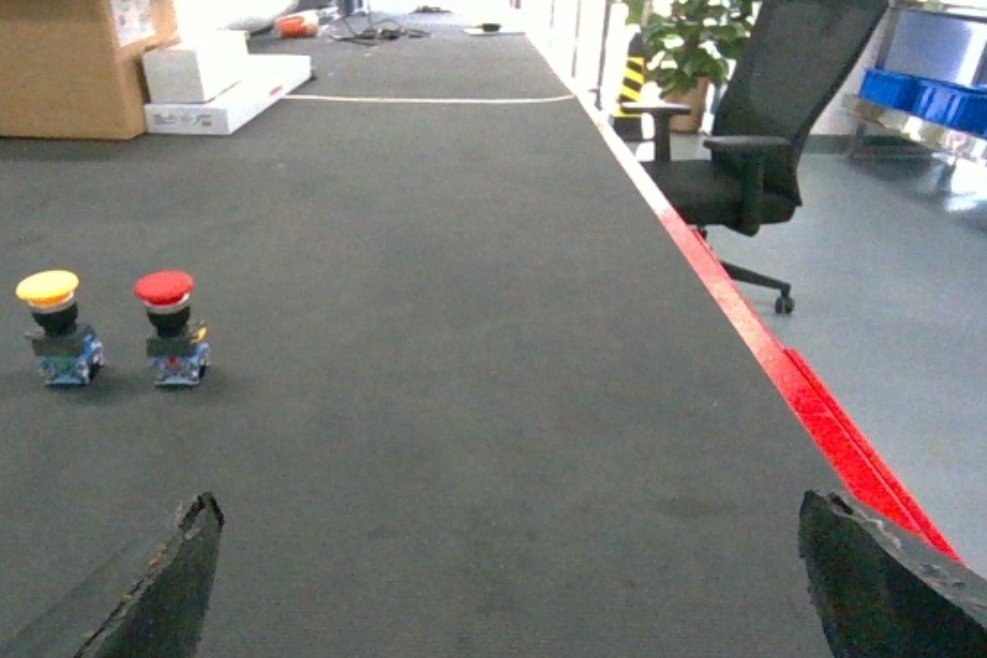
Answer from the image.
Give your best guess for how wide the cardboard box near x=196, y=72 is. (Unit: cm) About 9.1 cm.
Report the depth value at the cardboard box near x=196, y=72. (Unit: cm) About 110.9 cm.
